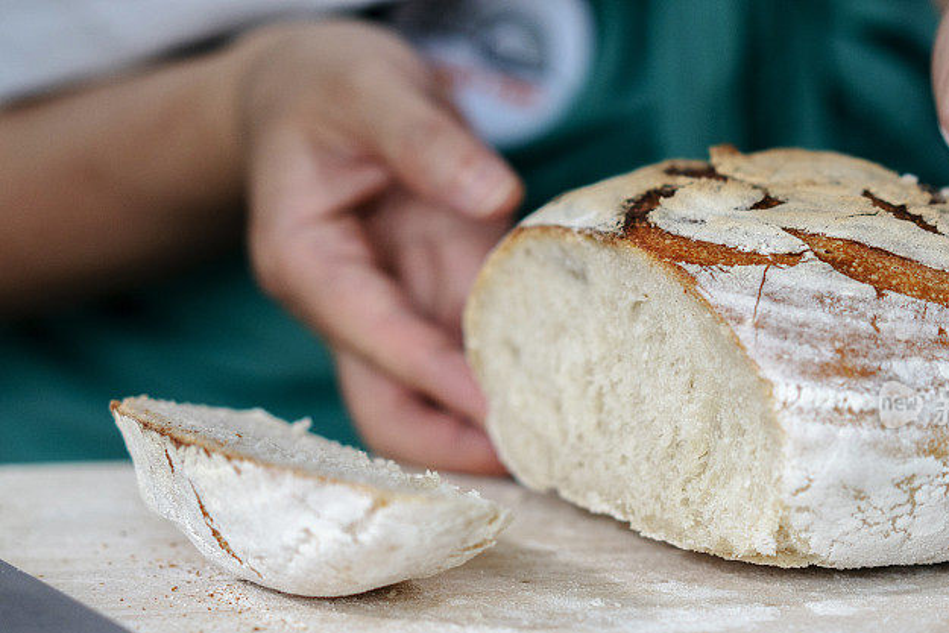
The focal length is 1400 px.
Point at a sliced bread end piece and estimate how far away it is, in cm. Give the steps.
Pixel: (298, 500)
Endpoints: (128, 451), (480, 551)
Span in the image = sqrt((480 - 128)^2 + (551 - 451)^2) = 366 px
Actual span: about 11.1 cm
Depth = focal length * actual span / span in the image = 1400 * 11.1 / 366 = 42.5 cm
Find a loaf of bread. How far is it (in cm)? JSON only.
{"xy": [788, 362], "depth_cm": 43.0}
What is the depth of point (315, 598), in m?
0.44
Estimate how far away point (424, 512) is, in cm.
41.0
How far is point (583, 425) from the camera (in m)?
0.52
